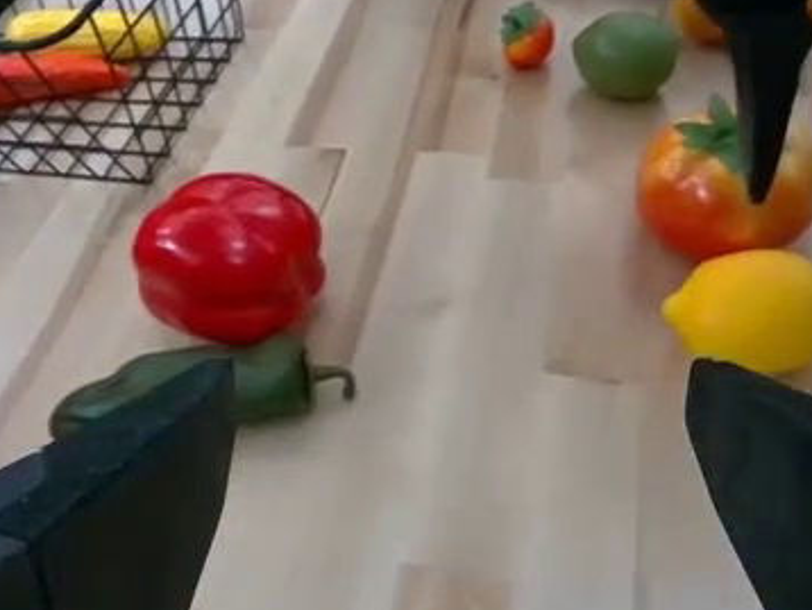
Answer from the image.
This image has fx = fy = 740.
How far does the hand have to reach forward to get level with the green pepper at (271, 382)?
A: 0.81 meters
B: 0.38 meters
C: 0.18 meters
C
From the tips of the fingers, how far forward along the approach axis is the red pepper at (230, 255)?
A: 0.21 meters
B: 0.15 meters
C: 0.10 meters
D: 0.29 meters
A
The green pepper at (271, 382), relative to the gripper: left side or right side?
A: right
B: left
B
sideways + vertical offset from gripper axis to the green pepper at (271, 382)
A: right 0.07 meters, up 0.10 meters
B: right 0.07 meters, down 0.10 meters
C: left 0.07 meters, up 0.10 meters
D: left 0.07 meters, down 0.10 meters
D
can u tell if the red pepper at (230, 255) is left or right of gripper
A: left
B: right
A
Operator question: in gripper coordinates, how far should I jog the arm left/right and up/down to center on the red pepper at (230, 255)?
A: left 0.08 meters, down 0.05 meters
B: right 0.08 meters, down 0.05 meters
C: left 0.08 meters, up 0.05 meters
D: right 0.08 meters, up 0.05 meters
A
